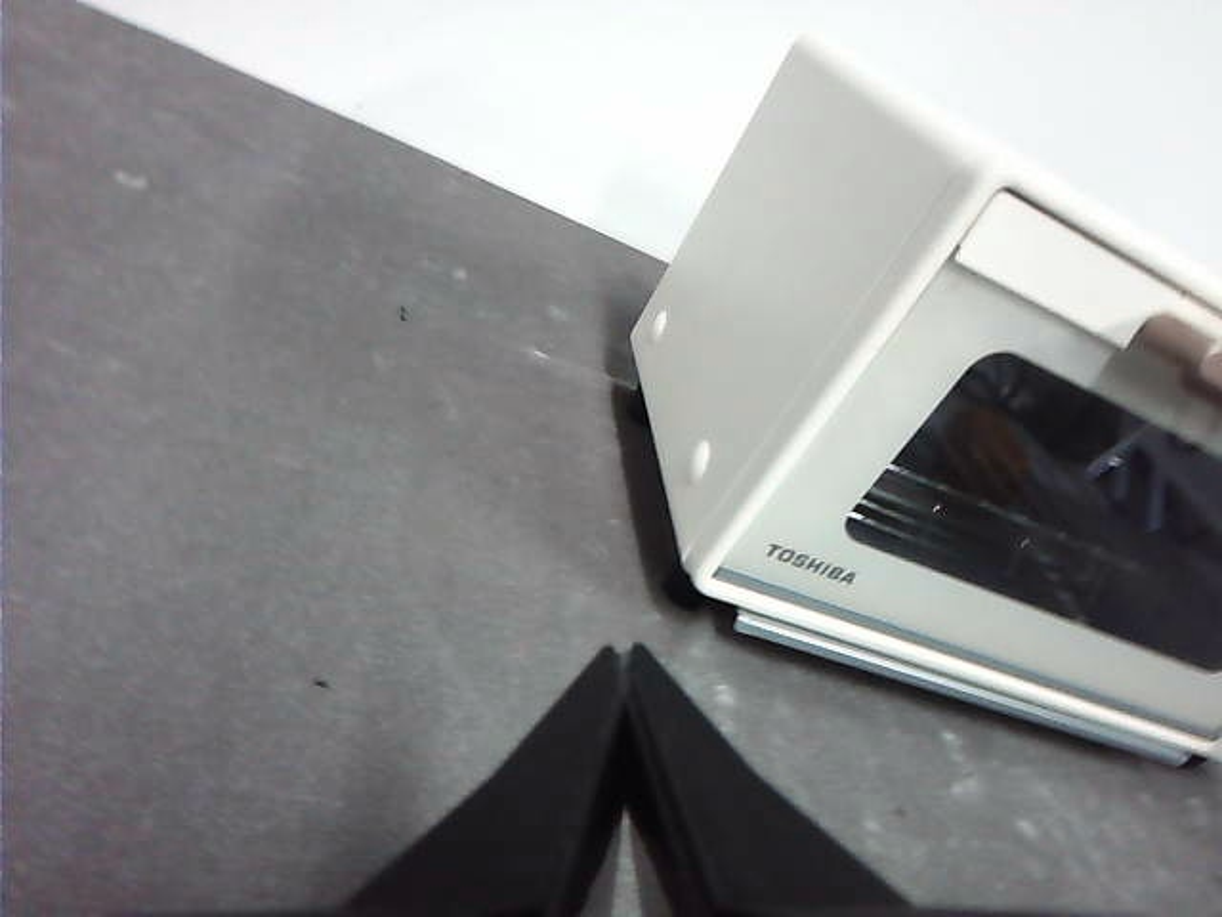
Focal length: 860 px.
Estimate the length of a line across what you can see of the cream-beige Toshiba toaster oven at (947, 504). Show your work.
Actual span ≈ 19.6 cm
Edge pixels: (857, 666), (1109, 218)
Span in the image = √((1109 - 857)² + (666 - 218)²) = 514 px
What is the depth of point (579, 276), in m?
0.629
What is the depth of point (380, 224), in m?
0.536
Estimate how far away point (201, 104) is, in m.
0.553
